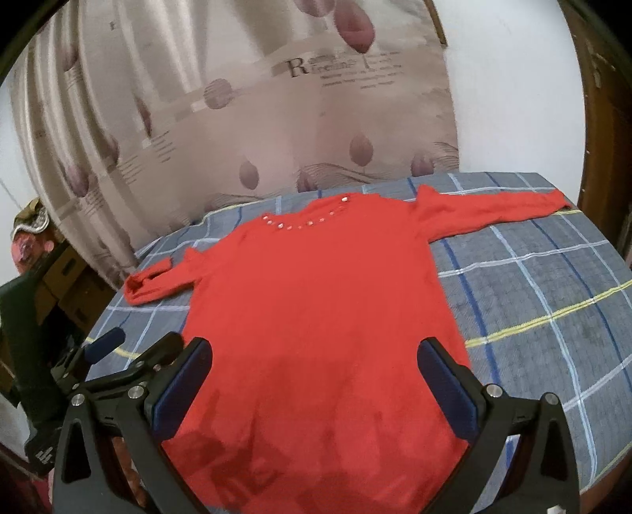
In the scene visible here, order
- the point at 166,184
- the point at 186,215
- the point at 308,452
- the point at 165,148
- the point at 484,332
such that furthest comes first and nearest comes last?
the point at 186,215, the point at 166,184, the point at 165,148, the point at 484,332, the point at 308,452

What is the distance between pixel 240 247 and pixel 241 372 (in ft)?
0.92

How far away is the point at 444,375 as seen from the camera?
0.08 metres

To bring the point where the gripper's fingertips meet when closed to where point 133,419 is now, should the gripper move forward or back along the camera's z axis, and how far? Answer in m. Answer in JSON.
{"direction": "back", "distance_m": 0.081}

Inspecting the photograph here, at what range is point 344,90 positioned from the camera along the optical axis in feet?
1.25

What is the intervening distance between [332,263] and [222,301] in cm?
18.2

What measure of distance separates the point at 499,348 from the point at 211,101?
0.69 metres

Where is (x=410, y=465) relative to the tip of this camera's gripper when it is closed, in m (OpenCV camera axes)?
(0.076, 0.123, 0.011)

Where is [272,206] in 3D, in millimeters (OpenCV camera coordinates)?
(-106, -154, 578)

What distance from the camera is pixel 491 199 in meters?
0.38

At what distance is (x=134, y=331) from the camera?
373mm

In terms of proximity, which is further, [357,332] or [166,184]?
[166,184]

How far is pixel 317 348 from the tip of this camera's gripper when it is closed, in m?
0.14

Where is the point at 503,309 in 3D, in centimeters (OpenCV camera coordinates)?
(22.2, 4.8, 22.3)

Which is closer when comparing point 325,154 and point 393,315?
point 393,315

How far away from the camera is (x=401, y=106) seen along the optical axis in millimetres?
406

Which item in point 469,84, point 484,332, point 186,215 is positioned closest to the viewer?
point 484,332

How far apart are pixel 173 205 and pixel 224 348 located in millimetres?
551

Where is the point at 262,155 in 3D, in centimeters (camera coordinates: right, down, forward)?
(-13.0, -27.2, 53.5)

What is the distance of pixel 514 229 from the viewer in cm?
31.1

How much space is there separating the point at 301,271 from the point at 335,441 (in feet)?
0.81

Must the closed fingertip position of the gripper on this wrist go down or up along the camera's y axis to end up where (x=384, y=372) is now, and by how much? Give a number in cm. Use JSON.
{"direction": "down", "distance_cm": 6.4}

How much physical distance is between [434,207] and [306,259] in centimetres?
24.2

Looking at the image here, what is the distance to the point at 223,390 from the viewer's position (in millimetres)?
242

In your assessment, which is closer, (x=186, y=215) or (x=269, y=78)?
(x=269, y=78)

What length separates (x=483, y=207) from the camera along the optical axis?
14.11 inches

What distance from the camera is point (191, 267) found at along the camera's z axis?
0.45 metres
